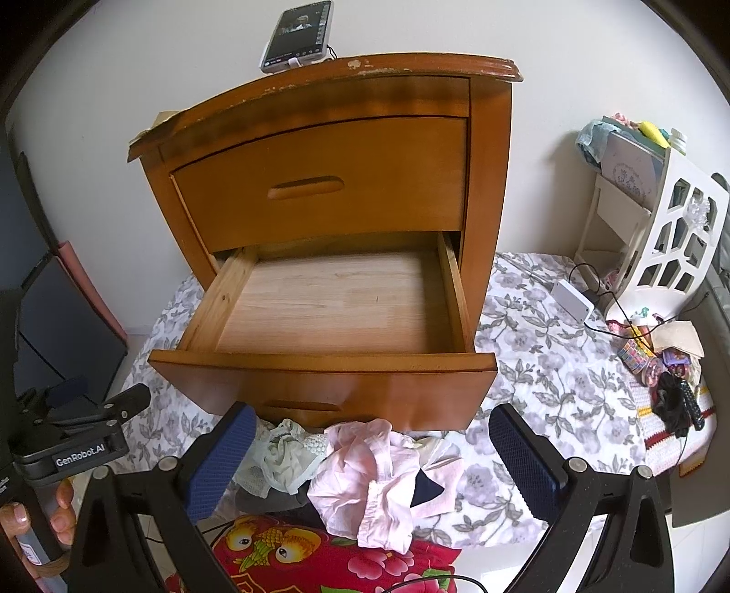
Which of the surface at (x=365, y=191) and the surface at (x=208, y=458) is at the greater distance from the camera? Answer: The surface at (x=365, y=191) is deeper.
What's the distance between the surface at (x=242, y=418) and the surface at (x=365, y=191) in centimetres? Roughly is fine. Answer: About 28 centimetres, straight-line.
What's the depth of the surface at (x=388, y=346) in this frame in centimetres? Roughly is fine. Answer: 36 centimetres or so.
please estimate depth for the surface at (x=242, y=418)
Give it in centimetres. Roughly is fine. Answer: 11 centimetres, roughly.
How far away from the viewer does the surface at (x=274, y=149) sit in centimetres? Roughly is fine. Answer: The camera is 27 centimetres from the surface at (x=274, y=149).
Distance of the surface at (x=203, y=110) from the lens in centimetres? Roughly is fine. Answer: It's 20 centimetres away.
